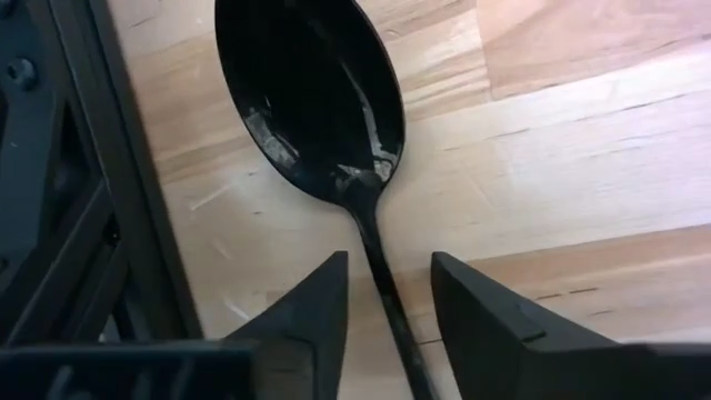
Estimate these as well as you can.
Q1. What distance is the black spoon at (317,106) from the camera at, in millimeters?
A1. 93 mm.

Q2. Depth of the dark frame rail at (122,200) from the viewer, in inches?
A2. 4.6 in.

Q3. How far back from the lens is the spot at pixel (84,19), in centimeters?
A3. 11.2 cm.

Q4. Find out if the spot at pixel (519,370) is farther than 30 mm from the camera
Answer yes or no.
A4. Yes.

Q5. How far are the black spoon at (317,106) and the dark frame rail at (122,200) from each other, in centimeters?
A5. 7.4 cm.

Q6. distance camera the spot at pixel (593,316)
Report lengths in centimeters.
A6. 10.4 cm.

